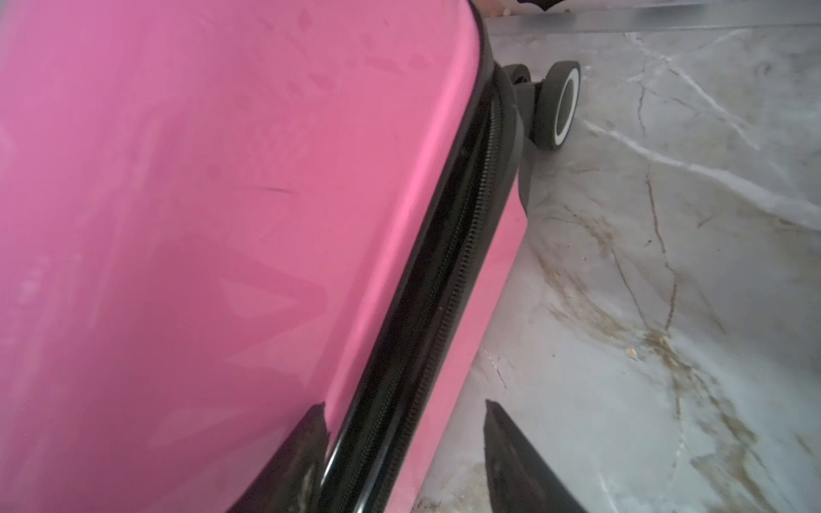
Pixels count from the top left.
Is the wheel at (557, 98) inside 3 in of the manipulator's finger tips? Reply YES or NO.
NO.
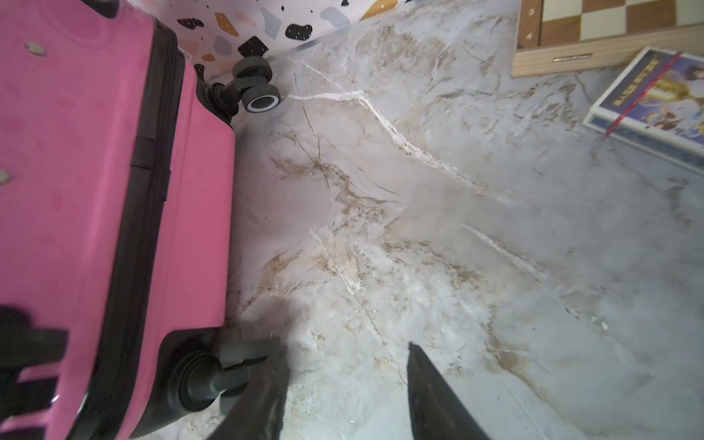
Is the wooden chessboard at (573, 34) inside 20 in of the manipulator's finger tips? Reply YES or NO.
YES.
